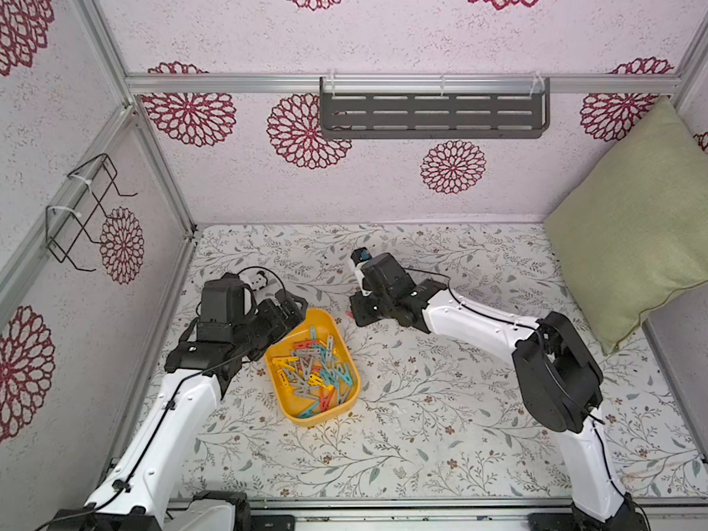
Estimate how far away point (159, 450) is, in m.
0.46
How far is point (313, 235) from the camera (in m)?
1.22
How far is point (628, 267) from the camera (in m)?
0.91
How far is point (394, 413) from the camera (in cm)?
90.3
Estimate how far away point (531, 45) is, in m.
0.91
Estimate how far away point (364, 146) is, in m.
1.10
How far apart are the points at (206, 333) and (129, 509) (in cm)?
25.3
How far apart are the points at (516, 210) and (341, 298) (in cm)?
56.8
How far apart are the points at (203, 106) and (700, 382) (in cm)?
124.3
